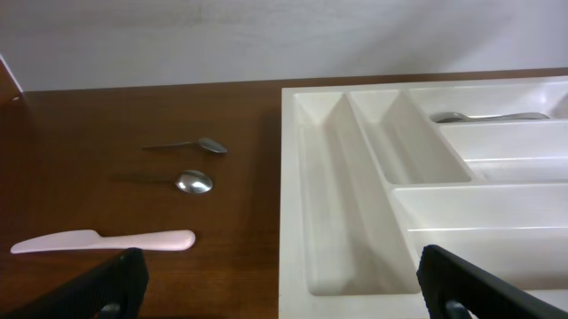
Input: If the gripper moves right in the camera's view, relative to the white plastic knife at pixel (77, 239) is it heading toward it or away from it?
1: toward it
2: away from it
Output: 2
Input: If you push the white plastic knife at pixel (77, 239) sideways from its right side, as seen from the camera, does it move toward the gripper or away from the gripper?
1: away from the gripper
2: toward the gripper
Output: 1
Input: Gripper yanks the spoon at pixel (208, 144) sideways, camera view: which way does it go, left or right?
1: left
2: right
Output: 2
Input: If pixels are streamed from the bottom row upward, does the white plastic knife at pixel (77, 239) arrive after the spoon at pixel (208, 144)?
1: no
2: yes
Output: 1
